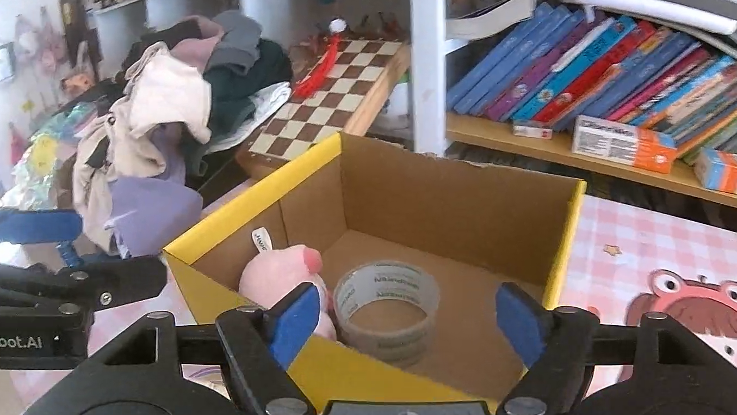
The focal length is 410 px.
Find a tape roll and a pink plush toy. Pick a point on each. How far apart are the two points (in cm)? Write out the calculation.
Tape roll: at (384, 279), depth ≈ 34.4 cm
Pink plush toy: at (275, 272), depth ≈ 28.4 cm
Offset in the image plane ≈ 7.9 cm
Depth offset = 34.4 - 28.4 = 6.0 cm
Distance = sqrt(offset in the image plane^2 + depth offset^2) = sqrt(7.9^2 + 6.0^2) = 9.9 cm
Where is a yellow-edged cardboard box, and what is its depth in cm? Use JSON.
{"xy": [363, 200], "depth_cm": 42.0}
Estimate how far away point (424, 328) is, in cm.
29.2
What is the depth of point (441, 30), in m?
0.504
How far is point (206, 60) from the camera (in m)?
0.552
